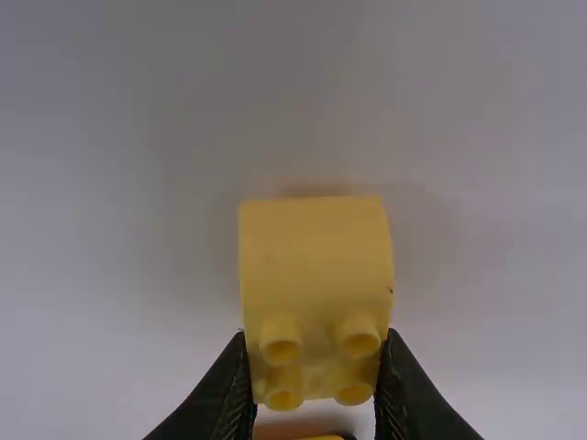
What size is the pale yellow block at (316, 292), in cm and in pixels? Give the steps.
Physical size ~ 4.9 cm
Endpoints: (312, 198), (322, 397)
Apparent size = sqrt((322 - 312)**2 + (397 - 198)**2) = 199 px
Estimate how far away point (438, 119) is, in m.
0.085
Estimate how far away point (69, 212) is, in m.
0.091
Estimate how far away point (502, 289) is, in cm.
11.5
